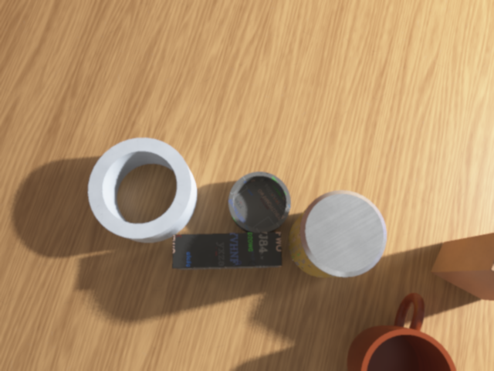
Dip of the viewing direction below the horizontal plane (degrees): 77
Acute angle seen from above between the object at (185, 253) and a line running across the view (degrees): 1
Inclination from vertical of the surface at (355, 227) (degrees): 90
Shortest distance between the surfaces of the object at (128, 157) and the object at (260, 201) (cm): 3.8
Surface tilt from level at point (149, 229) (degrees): 0
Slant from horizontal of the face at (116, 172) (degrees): 90
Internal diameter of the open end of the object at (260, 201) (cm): 5.7
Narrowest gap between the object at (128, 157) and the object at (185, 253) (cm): 0.9
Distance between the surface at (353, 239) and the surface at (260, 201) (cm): 14.0
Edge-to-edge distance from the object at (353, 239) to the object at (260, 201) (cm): 1.0
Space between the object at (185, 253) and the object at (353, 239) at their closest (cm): 1.2
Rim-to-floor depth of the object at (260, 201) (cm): 2.4
